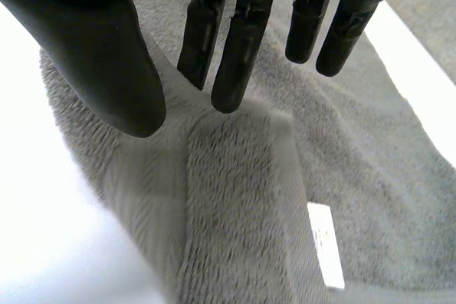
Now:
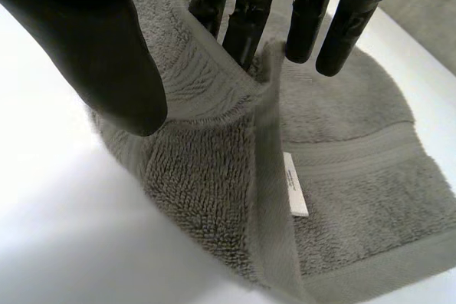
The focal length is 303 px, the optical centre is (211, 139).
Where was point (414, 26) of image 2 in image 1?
out of view
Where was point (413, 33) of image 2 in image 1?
out of view
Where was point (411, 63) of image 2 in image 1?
out of view
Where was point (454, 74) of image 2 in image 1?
out of view
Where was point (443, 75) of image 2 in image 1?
out of view
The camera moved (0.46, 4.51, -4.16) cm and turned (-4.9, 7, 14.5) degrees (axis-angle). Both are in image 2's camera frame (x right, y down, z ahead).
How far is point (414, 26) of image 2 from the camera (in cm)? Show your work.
Same point in image 1: out of view, so can't triangulate
Depth ~ 60.0 cm
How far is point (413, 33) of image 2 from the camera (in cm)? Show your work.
Same point in image 1: out of view, so can't triangulate
Depth ~ 60.1 cm
